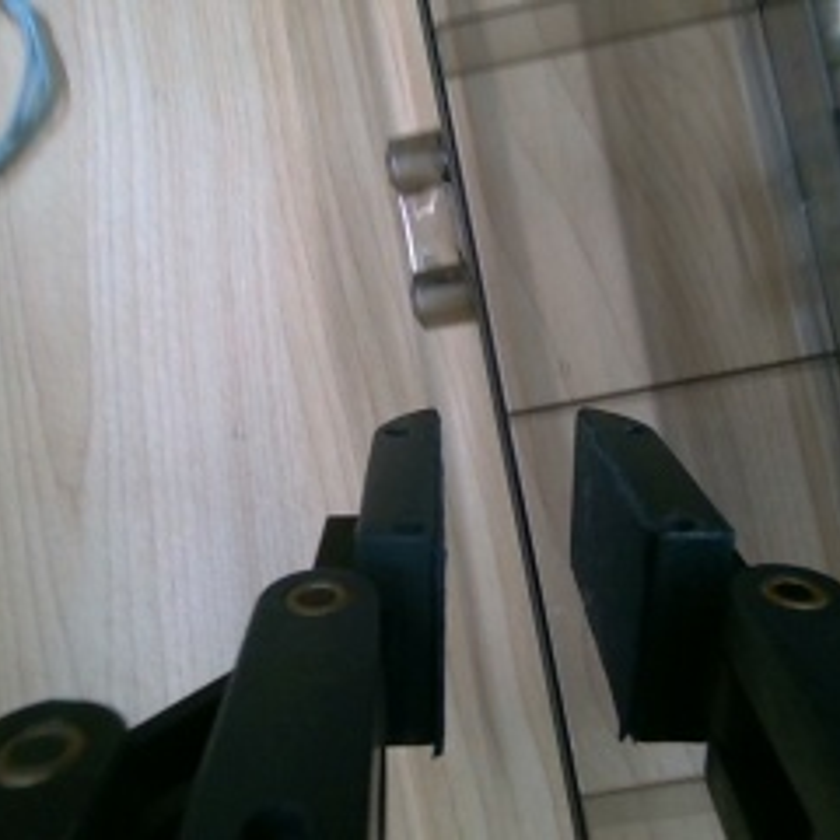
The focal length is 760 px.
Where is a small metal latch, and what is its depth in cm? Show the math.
Location: (442, 295)
Edge pixels: (413, 139), (448, 325)
Span in pixels = √((448 − 413)² + (325 − 139)²) = 189 px
True span ≈ 4.5 cm
Distance from the camera = focal length × true span / span in pixels = 760 × 4.5 / 189 = 18.1 cm
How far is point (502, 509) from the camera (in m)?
0.17
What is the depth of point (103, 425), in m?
0.17
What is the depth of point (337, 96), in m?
0.18
